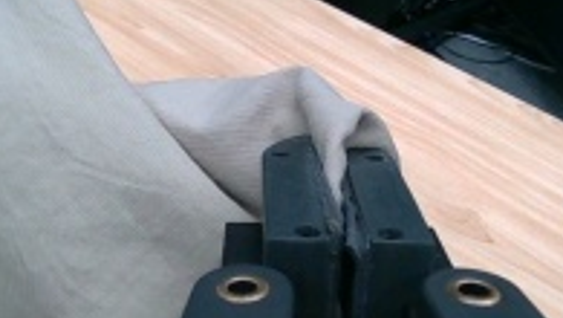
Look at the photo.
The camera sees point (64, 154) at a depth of 10.8 centimetres.
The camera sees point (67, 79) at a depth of 11.9 centimetres.
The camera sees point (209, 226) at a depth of 10.7 centimetres.
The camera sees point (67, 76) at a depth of 11.9 centimetres.
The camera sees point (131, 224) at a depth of 10.5 centimetres.
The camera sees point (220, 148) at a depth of 11.9 centimetres.
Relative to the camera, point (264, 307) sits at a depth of 6.7 centimetres.
